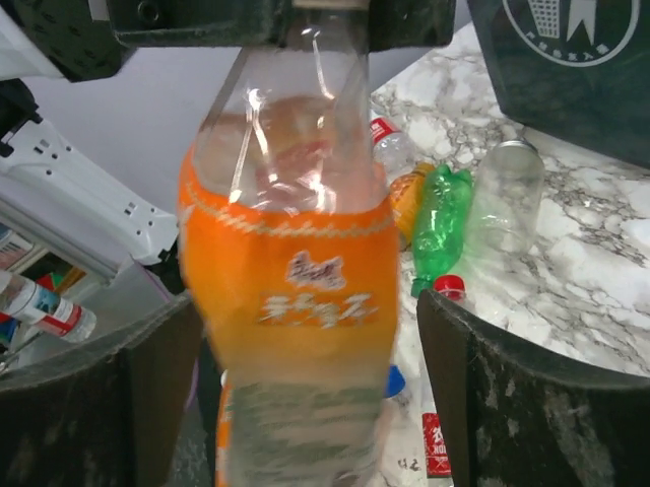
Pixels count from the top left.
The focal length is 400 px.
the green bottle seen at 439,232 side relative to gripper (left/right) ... Right
